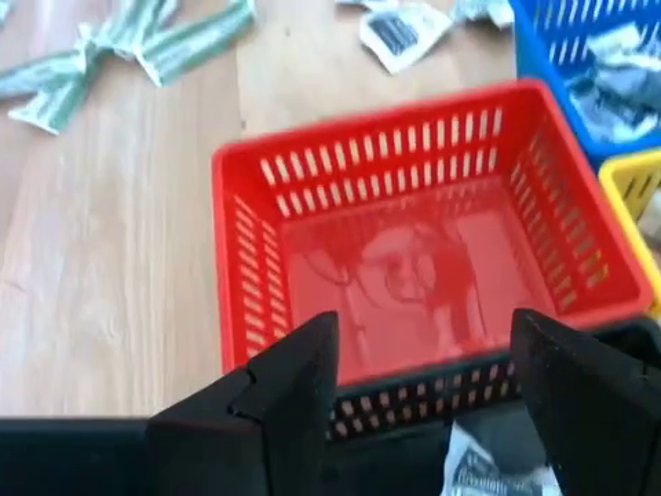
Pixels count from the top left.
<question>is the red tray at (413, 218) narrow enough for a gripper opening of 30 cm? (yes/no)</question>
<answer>Yes</answer>
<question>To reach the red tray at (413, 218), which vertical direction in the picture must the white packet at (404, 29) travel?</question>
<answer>Down</answer>
